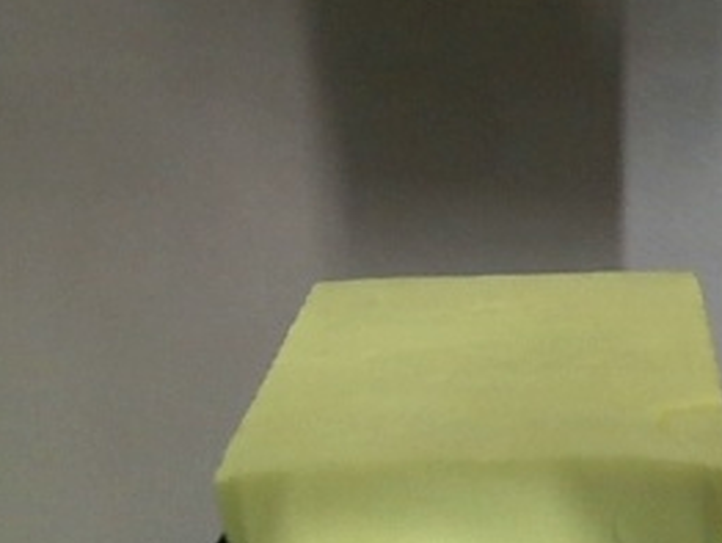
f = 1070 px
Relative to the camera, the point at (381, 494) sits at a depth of 0.130 metres.
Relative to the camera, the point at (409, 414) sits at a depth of 0.140 metres.
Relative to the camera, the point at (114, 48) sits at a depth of 0.267 metres.
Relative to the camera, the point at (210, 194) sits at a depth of 0.274 metres.
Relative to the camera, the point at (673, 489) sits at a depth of 0.123 metres.
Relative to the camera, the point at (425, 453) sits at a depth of 0.130 metres.
